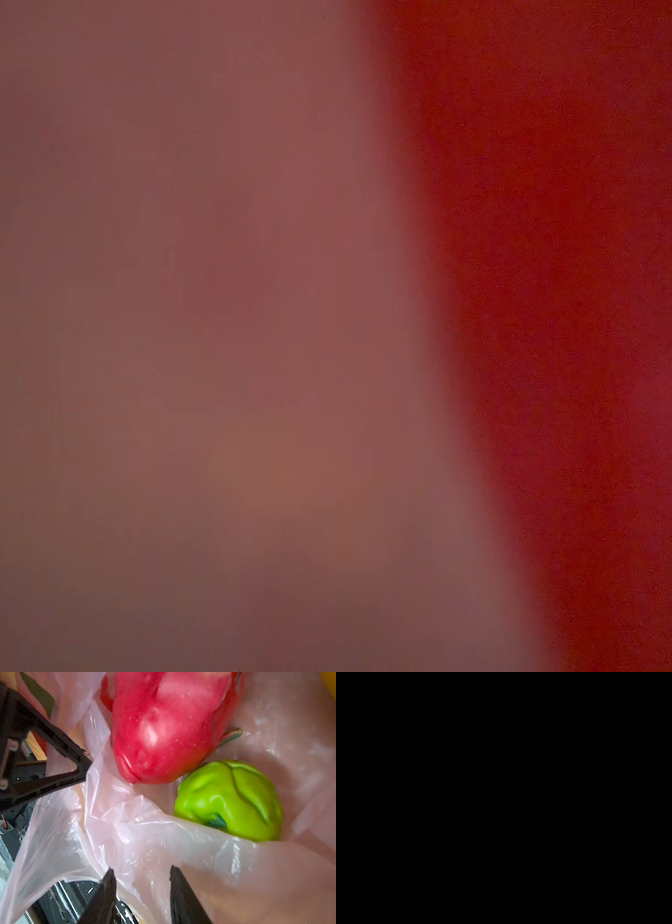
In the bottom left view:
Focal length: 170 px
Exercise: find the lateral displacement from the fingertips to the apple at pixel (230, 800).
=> Something like 4.7 centimeters to the right.
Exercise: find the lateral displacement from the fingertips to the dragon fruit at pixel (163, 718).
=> Something like 1.2 centimeters to the right.
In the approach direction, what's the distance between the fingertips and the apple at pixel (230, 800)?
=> About 1.3 centimeters along the axis.
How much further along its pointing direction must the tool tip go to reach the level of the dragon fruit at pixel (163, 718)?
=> Close to 2.7 centimeters.
